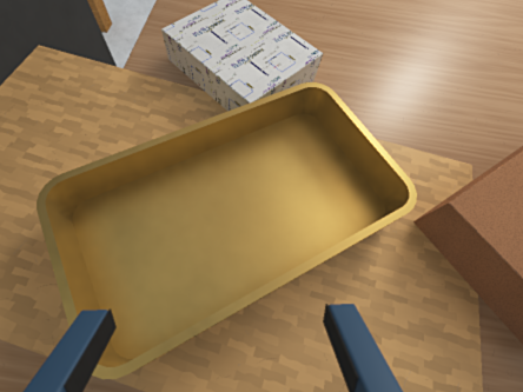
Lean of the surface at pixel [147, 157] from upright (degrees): 0
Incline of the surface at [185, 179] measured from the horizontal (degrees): 0
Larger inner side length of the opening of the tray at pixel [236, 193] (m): 0.340
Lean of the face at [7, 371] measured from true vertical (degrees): 90
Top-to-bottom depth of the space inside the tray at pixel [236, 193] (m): 0.046
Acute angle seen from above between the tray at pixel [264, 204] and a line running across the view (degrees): 30
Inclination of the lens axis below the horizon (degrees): 63
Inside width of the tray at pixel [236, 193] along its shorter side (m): 0.185
